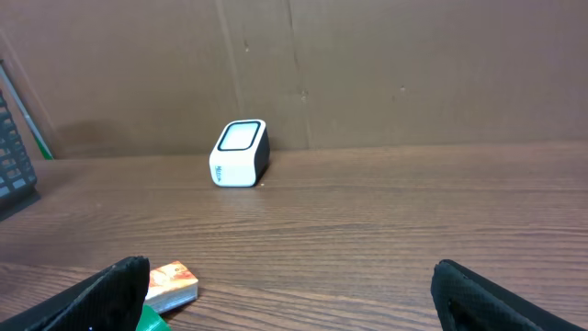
* **depth of the point at 413,115:** 566 mm
* **distance camera to the point at 130,288:** 86 mm
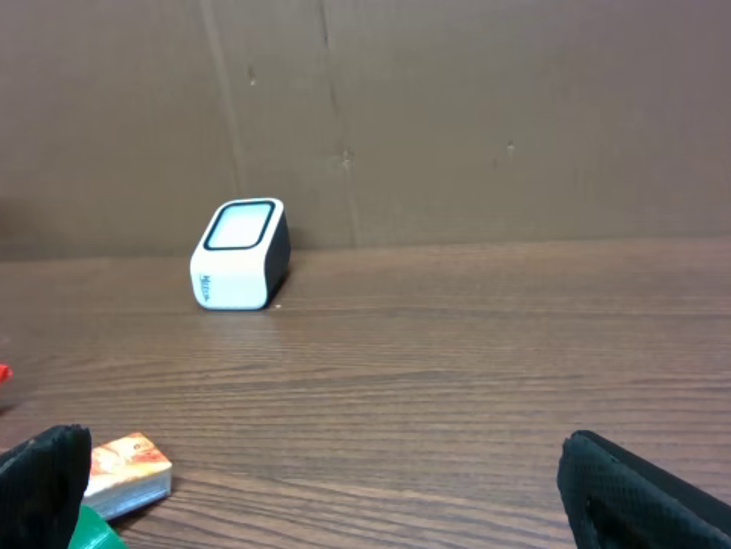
* **depth of the point at 116,61:** 604 mm
* **distance camera to the point at 526,125:** 552 mm
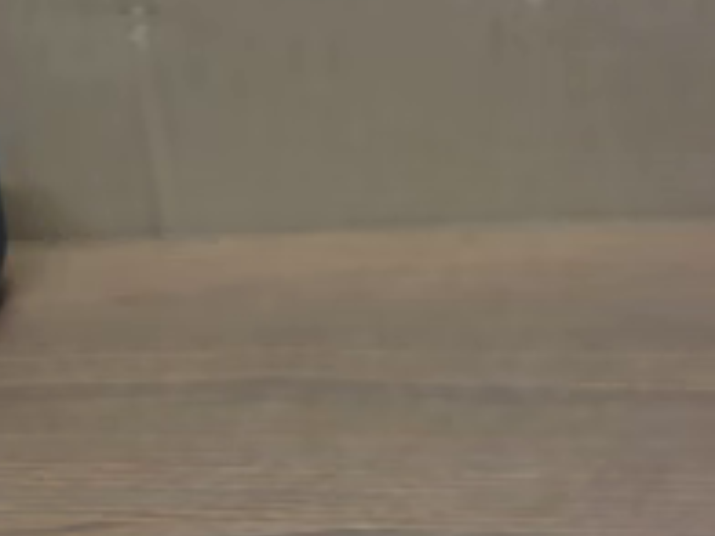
* **depth of the point at 523,505:** 420 mm
* **distance camera to the point at 311,74:** 608 mm
